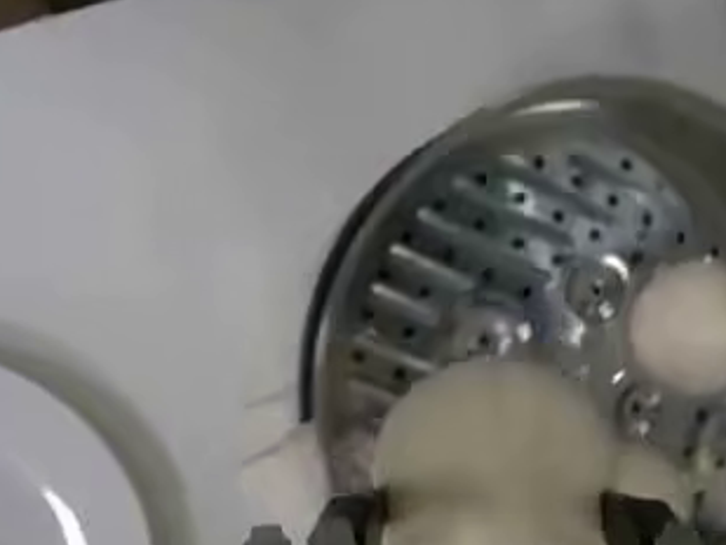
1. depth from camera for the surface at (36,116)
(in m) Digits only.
0.525
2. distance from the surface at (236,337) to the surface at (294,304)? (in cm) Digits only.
4.6
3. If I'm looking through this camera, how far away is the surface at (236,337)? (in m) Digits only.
0.542
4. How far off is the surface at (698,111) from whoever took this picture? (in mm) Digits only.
369
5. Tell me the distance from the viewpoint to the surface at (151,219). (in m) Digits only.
0.536
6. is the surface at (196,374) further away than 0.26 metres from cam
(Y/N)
Y.
